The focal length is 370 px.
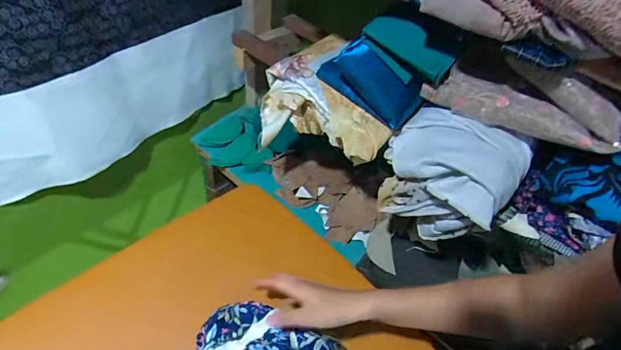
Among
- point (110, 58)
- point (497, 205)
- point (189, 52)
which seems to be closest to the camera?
point (497, 205)

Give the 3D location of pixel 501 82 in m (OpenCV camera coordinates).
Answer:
(0.255, -0.123, 0.490)

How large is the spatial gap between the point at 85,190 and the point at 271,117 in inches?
20.73

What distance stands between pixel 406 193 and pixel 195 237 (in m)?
0.40

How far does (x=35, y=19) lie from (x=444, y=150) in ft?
2.09

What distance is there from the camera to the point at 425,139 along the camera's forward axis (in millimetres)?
536

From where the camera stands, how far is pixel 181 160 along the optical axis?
1031 mm

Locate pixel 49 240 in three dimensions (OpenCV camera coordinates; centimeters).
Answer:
(-61.9, 15.5, 87.0)

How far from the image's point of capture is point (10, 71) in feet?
1.89

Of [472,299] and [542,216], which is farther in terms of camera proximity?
[542,216]

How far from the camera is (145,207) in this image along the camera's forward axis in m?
1.04

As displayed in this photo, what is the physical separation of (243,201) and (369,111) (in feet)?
0.96

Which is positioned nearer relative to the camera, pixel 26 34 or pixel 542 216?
pixel 542 216

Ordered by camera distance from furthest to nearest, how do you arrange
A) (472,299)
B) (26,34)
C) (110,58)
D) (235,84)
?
(235,84) > (110,58) > (26,34) > (472,299)

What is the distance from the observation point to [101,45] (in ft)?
2.24

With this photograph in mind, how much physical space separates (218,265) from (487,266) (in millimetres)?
543

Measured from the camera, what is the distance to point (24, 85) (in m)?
0.60

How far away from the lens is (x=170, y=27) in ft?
2.52

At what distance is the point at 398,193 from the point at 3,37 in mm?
642

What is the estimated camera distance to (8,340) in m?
0.60

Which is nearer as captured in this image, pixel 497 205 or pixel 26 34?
pixel 497 205

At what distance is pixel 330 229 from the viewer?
2.583 feet

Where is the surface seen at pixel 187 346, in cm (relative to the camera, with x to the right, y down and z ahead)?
(-23.9, 33.2, 71.1)
